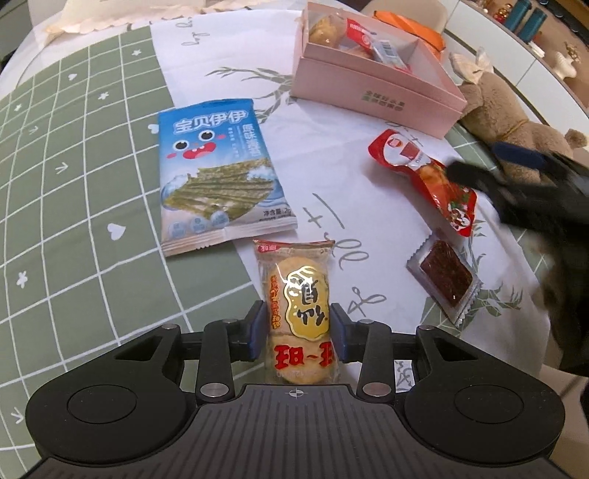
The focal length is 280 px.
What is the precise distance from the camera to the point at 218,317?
164 millimetres

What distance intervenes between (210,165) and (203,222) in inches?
1.88

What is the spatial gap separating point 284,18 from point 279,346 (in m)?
0.496

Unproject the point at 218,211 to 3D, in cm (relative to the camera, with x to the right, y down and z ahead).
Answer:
(-5.0, -2.1, 17.5)

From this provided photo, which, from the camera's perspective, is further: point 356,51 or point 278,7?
point 278,7

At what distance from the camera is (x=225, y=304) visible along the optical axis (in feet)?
0.552

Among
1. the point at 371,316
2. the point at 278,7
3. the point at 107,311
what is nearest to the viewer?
the point at 107,311

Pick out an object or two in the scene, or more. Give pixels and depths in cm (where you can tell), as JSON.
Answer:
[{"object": "pink box", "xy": [372, 92], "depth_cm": 25.5}, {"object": "brown plush toy", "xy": [515, 125], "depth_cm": 26.6}, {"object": "green checked cloth", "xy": [74, 220], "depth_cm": 16.4}, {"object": "blue seaweed pack", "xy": [217, 177], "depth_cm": 18.6}, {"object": "orange bag", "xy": [409, 26], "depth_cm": 34.6}, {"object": "clear wrapper", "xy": [445, 282]}]

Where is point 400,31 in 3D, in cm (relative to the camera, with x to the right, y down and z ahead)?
(17.1, -34.4, 32.4)

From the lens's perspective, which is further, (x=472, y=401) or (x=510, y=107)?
(x=510, y=107)

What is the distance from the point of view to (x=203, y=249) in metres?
0.180

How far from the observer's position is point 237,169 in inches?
7.57

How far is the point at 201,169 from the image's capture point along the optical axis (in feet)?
0.616

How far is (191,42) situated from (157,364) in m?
0.410

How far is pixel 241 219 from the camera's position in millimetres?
178

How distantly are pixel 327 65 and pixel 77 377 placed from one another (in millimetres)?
293

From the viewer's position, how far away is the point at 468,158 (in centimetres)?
30.4

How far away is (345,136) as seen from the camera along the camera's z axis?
0.848ft
